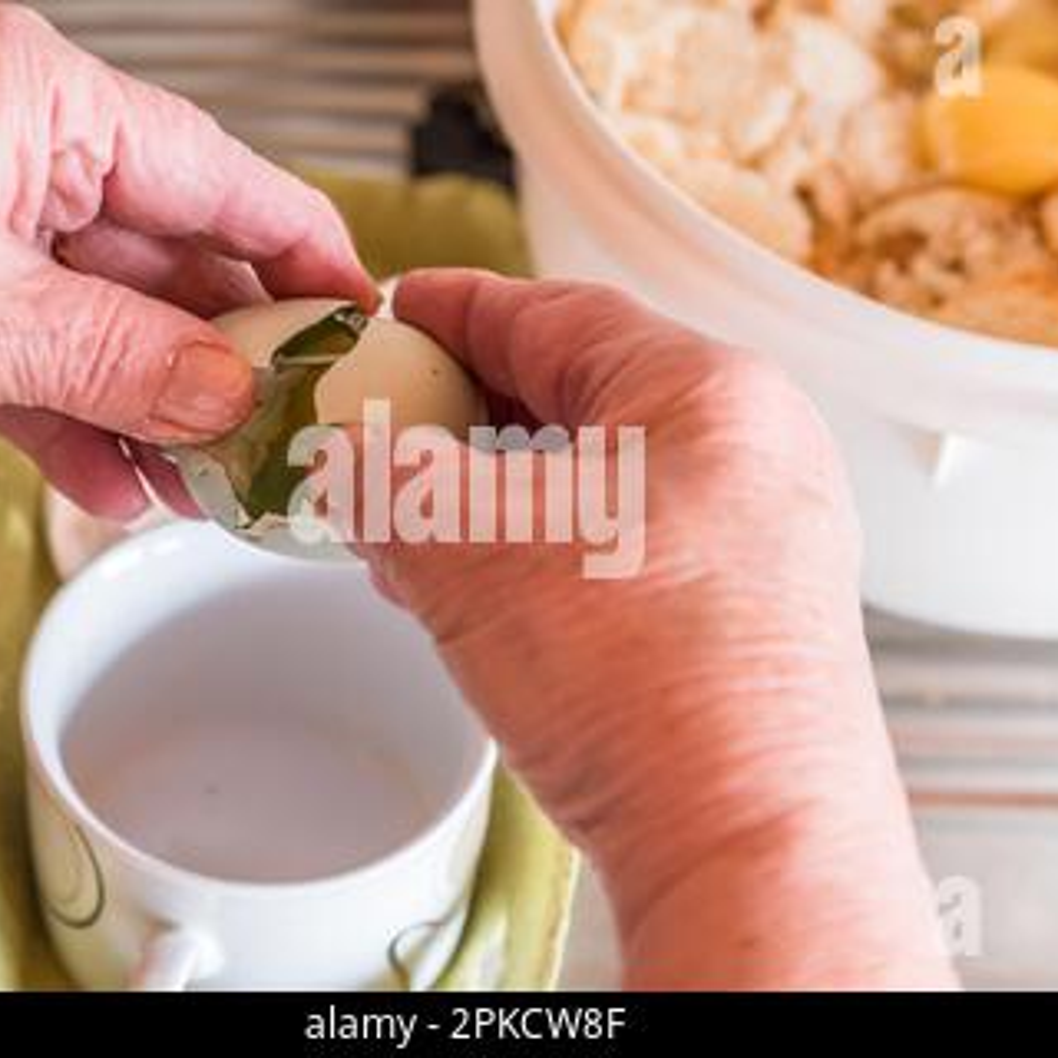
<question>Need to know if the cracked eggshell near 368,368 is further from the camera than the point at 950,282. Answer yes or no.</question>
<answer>No.</answer>
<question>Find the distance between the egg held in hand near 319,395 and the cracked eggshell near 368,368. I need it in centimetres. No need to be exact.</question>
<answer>~1cm.</answer>
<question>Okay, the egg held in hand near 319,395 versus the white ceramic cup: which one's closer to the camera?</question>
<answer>The egg held in hand.</answer>
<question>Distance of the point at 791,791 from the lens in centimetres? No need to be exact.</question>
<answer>~46cm.</answer>
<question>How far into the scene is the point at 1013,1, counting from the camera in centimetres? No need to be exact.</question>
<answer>~72cm.</answer>
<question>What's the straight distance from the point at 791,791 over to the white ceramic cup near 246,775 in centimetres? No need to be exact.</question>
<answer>~19cm.</answer>
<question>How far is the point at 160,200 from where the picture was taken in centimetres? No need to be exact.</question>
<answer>~56cm.</answer>
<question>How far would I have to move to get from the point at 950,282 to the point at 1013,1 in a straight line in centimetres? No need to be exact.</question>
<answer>~9cm.</answer>
